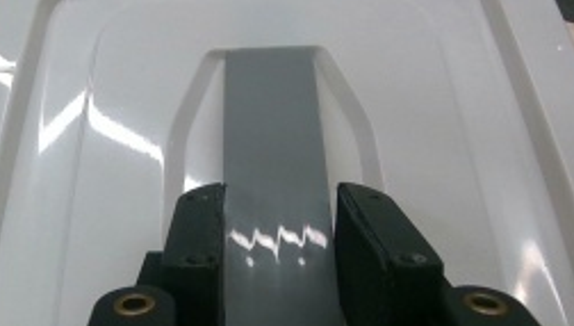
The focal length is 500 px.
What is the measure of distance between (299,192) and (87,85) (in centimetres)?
6.2

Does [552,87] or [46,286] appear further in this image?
[552,87]

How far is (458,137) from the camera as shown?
0.371 feet

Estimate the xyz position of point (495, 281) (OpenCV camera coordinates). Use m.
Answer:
(0.040, 0.023, 0.098)

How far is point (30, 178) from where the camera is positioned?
10.2 centimetres

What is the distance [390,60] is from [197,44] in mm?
49

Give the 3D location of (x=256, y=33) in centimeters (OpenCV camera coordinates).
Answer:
(-0.8, -3.4, 13.1)

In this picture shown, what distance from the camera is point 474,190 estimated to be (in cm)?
10.5

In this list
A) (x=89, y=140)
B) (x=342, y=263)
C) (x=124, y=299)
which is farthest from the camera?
(x=89, y=140)

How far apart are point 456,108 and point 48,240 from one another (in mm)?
94

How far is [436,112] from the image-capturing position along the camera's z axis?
117 mm

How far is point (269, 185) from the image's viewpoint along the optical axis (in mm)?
97

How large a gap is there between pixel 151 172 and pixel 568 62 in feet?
0.32

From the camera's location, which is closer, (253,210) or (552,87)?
(253,210)

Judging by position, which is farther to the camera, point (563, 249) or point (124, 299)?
point (563, 249)

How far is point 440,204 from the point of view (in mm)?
103

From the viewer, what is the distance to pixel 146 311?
0.06 meters

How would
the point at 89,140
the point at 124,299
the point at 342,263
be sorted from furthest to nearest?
the point at 89,140 → the point at 342,263 → the point at 124,299

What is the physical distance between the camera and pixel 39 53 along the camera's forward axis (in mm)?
130

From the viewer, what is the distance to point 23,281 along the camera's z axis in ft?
0.29

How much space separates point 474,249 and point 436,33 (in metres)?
0.06

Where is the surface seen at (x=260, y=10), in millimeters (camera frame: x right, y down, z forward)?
(-8, -42, 139)

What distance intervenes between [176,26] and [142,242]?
0.07 metres
